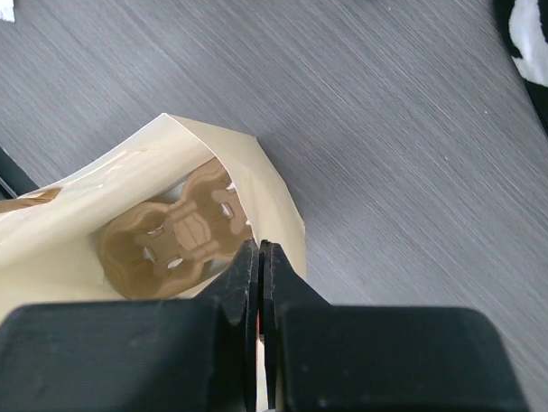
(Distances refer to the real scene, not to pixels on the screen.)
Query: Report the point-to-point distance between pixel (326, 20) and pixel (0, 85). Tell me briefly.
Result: I get 39.7 cm.
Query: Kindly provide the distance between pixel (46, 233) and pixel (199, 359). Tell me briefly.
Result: Just about 25.7 cm.
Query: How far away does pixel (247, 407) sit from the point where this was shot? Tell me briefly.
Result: It's roughly 8.2 cm from the lens.
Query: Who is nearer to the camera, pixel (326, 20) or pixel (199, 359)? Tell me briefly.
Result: It looks like pixel (199, 359) is nearer.
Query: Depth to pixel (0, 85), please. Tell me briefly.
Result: The depth is 42.3 cm.
